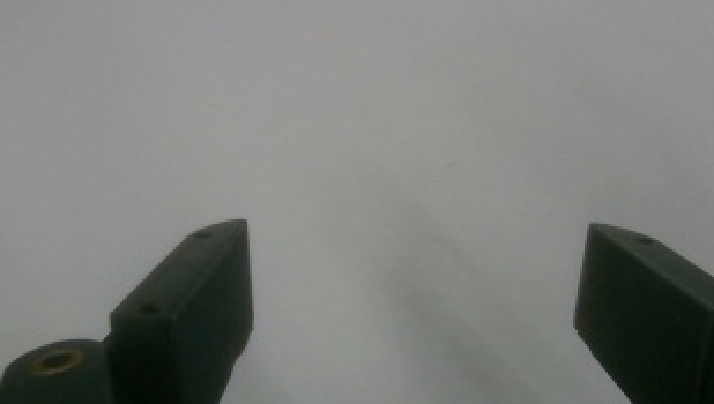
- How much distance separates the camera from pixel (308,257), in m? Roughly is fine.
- It's 0.18 m away.
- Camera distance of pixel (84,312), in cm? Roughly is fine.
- About 18 cm from the camera.
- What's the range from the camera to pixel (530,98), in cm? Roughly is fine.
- The camera is 19 cm from pixel (530,98).
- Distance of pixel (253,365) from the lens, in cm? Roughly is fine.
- I'd say 16 cm.
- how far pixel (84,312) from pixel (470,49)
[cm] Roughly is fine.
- That's roughly 17 cm.
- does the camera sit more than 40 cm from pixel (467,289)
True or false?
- false
